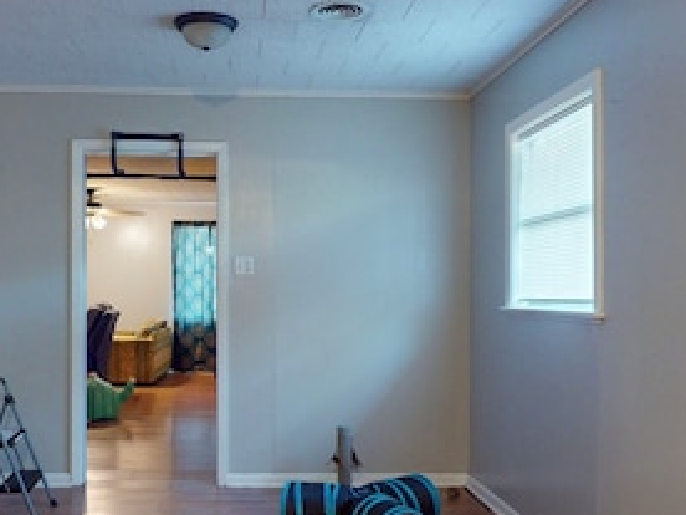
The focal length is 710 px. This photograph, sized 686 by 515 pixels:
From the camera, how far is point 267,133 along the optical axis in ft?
14.5

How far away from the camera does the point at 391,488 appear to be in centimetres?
350

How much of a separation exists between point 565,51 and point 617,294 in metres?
1.15

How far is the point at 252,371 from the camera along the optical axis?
4.36 m

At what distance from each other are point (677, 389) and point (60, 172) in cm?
345

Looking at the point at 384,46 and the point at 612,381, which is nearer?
the point at 612,381

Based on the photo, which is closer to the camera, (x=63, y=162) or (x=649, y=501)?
(x=649, y=501)

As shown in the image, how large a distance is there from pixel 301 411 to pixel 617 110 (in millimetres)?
2532

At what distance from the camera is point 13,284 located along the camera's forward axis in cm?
414

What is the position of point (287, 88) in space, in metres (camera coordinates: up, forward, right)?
(1.02, 4.35, -0.36)

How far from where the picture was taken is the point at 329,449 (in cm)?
442

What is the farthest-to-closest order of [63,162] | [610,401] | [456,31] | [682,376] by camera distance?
[63,162] → [456,31] → [610,401] → [682,376]

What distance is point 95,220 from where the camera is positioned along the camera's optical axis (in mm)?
9021

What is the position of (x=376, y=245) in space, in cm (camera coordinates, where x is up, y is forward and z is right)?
(7, 450, 19)

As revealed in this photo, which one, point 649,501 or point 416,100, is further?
point 416,100

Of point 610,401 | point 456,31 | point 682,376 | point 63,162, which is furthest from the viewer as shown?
point 63,162

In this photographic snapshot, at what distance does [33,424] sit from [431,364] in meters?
2.49

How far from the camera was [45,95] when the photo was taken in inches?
165

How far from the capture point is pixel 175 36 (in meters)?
3.36

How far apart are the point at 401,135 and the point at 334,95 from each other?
1.59 ft

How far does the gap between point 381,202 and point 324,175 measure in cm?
40

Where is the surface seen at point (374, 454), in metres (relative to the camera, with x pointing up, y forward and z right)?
(-1.23, 4.45, 0.18)

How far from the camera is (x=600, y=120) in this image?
9.71 feet
